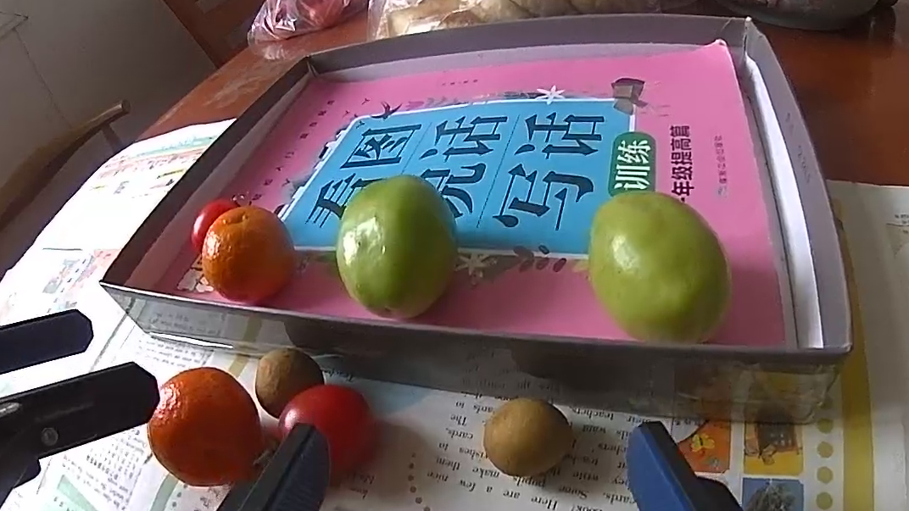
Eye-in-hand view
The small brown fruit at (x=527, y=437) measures 2.3 cm across.
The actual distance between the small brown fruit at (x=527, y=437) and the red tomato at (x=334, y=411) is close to 5.9 cm.
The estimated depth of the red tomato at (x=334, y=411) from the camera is 15.1 cm.
